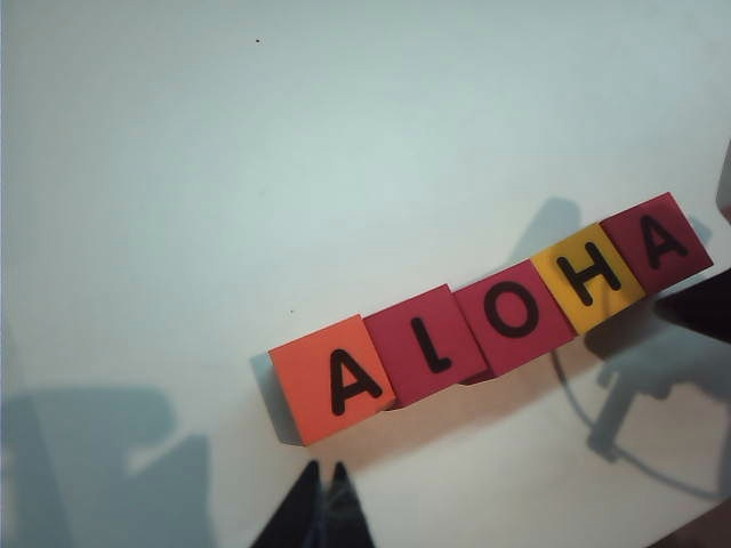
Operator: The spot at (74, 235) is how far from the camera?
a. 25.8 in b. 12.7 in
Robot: b. 12.7 in
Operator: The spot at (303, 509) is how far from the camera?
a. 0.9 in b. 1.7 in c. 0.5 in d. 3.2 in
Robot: d. 3.2 in
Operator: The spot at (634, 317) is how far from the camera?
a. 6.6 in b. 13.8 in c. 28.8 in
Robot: b. 13.8 in
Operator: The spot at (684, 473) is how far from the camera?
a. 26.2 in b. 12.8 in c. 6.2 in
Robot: b. 12.8 in
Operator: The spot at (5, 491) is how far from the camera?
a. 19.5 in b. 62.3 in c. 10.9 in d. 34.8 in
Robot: c. 10.9 in
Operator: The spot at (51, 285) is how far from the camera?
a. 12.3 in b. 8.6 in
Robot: a. 12.3 in
